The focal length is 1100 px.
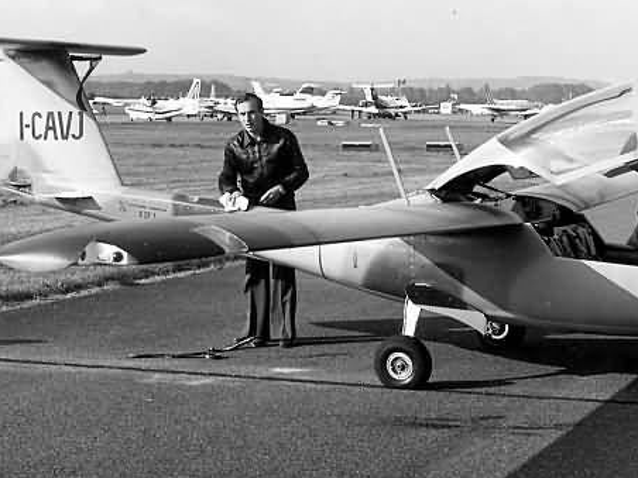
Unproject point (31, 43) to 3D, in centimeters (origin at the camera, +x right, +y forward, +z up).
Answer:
(-257, 1004, 176)

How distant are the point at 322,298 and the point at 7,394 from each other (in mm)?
4517

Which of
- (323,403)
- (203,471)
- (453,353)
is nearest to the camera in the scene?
(203,471)

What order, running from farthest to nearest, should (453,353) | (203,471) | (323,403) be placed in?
(453,353) > (323,403) > (203,471)

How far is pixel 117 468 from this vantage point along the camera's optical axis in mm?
5964

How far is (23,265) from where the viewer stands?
5.90 meters

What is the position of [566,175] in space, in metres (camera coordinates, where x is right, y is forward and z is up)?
(1.79, 7.87, 0.46)

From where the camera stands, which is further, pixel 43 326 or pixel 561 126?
pixel 43 326

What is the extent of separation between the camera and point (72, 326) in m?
9.92

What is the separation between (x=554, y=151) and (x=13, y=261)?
387cm

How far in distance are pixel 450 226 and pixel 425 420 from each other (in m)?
1.39

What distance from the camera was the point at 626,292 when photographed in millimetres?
7531

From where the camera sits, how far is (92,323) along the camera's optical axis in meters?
10.1

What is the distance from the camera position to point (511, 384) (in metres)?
7.86

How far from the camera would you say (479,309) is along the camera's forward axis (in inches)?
313

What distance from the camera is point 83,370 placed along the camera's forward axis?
8.24 metres

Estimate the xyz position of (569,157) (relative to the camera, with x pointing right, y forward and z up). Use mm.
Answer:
(1810, 7874, 591)

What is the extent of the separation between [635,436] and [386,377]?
1.90 meters

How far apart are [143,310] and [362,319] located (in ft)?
6.97

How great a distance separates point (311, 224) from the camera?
696cm

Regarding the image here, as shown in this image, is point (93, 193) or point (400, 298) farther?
point (93, 193)

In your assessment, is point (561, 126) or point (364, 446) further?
point (561, 126)

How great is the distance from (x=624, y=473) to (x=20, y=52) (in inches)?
267
